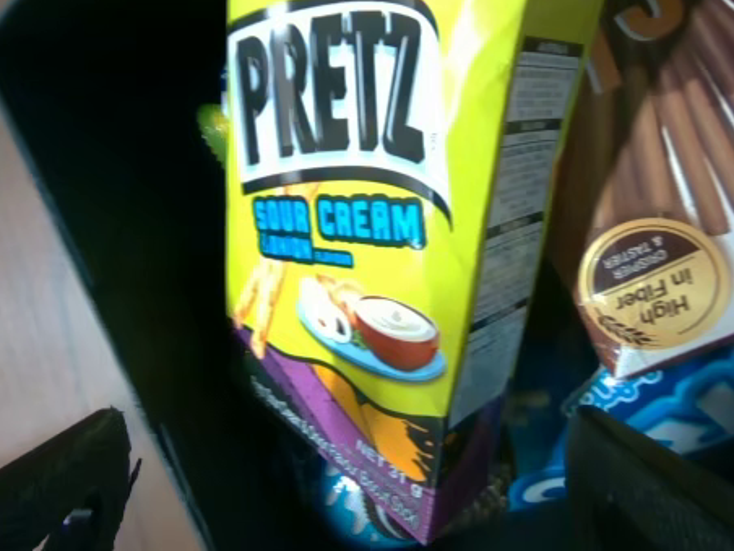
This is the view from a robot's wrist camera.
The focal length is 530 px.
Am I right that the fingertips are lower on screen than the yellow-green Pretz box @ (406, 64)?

Yes.

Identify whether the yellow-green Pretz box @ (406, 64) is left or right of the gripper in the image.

The yellow-green Pretz box? right.

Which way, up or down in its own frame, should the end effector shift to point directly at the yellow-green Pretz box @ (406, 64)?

Go up.

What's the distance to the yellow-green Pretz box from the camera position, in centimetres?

The depth is 8.5 centimetres.

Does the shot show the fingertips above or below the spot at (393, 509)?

In the shot, the fingertips are above the spot at (393, 509).

